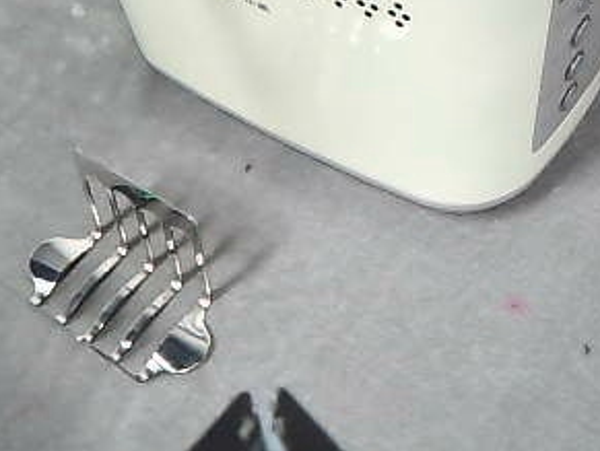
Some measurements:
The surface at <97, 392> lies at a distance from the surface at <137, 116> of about 16.8 centimeters.
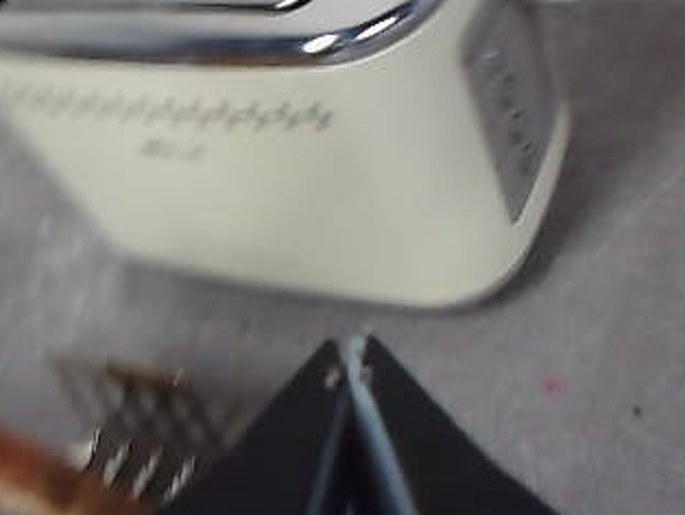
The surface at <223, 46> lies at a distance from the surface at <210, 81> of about 1.8 centimeters.
